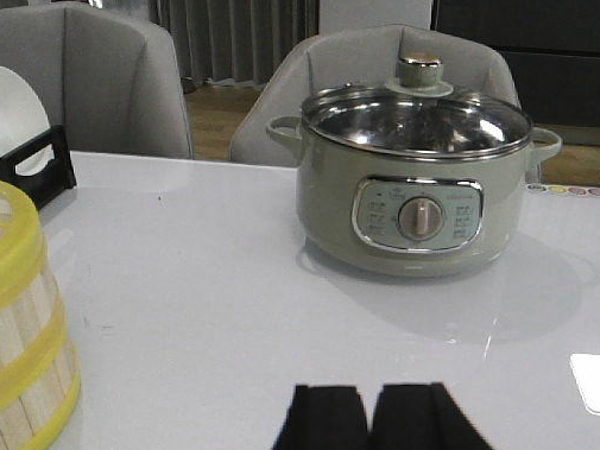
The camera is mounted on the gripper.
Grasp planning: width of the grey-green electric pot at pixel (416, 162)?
9.8 in

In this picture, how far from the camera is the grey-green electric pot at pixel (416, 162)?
19.9 in

